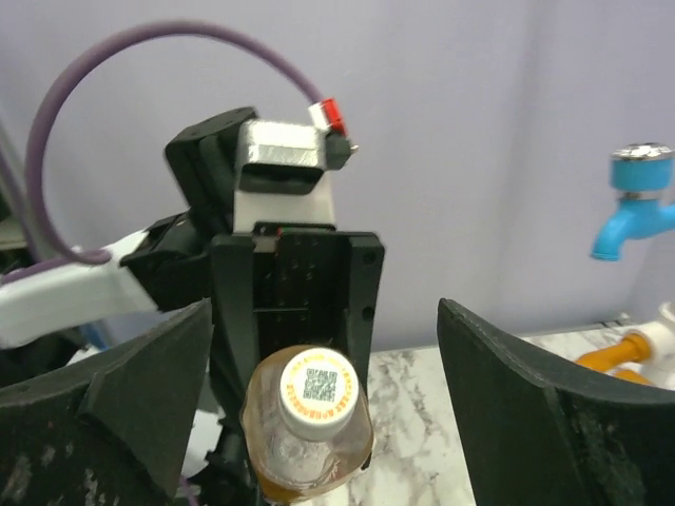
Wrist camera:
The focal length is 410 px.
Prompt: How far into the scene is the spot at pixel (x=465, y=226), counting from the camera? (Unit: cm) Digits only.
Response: 71

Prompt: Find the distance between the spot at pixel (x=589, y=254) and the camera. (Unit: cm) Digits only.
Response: 78

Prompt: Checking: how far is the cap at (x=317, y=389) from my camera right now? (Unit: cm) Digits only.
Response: 15

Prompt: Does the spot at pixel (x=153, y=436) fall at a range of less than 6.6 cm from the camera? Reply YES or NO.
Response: NO

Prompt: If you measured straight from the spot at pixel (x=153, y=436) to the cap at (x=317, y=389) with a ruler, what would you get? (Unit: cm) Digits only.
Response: 6

